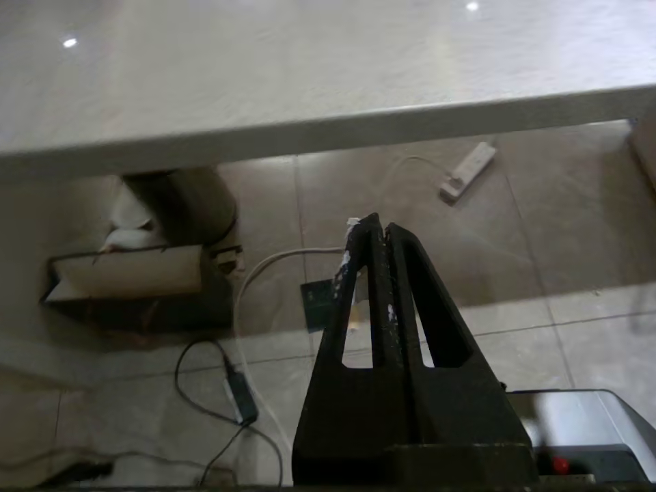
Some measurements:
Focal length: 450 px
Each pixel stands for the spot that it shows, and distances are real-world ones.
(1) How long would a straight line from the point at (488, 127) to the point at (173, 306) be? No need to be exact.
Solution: Around 779 millimeters
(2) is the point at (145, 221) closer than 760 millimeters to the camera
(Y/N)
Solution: N
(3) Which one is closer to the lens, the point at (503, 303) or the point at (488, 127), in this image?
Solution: The point at (488, 127)
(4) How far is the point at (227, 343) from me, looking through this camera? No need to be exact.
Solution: Around 1103 millimeters
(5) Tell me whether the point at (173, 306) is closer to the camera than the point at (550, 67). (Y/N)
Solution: N
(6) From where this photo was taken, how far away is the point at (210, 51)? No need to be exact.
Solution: Around 341 millimeters
